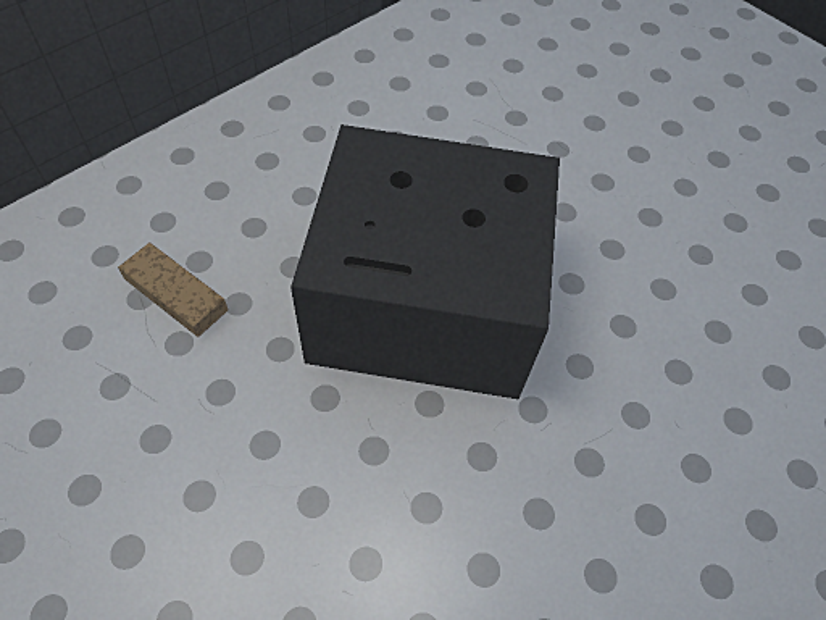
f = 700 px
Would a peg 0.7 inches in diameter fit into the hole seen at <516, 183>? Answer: No
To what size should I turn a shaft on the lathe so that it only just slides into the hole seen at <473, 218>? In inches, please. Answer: 0.5
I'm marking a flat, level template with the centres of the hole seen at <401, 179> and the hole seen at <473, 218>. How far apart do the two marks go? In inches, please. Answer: 1.7
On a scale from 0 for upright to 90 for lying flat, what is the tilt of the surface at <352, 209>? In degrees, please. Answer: 90
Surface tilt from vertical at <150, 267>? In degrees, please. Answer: 90
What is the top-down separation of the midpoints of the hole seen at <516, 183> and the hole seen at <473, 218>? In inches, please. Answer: 1.3
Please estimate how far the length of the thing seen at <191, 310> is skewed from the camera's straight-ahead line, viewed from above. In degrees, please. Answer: 57
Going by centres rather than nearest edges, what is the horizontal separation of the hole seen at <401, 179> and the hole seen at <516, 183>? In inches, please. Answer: 2.3
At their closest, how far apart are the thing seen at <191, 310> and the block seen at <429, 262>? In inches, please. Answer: 2.0
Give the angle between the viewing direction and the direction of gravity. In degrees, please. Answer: 32
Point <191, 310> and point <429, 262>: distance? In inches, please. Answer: 5.6
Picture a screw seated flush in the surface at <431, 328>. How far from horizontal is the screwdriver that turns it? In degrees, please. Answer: 0
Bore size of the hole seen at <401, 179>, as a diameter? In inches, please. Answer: 0.5
